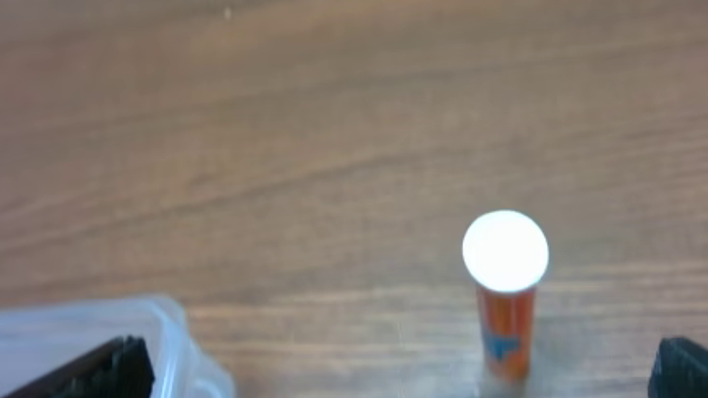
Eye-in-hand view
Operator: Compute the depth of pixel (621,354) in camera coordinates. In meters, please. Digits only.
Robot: 0.307
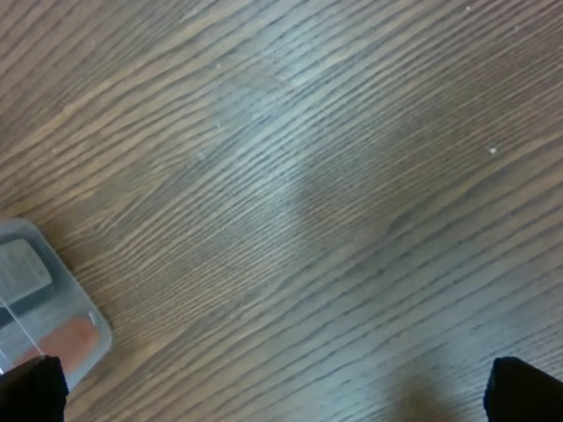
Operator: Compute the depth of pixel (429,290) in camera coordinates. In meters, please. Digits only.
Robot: 0.273
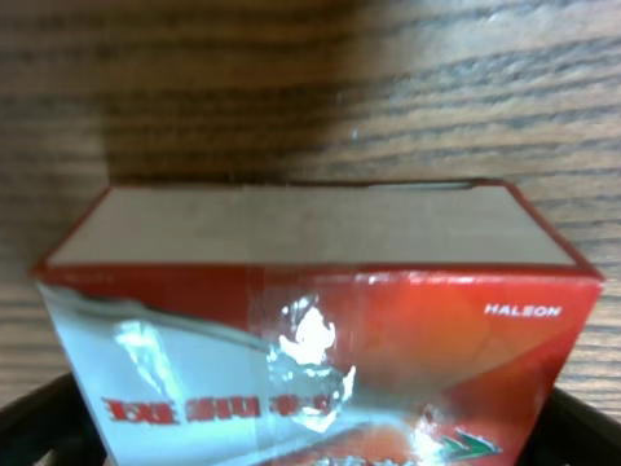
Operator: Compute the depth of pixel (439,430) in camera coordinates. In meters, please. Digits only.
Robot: 0.067
